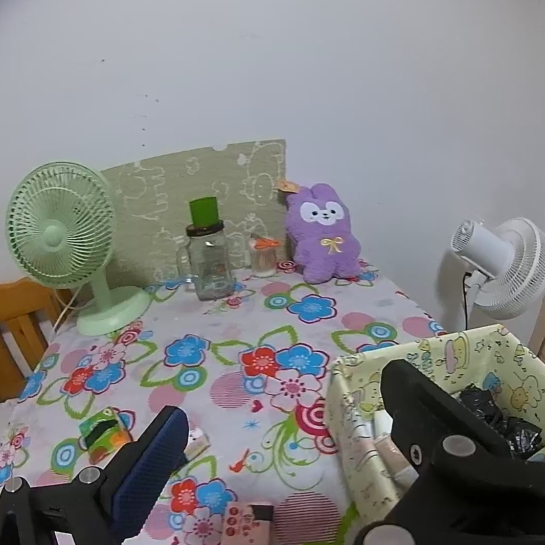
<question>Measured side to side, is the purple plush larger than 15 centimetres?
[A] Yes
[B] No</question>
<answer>B</answer>
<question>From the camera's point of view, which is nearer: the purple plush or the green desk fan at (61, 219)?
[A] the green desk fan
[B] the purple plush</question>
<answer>A</answer>
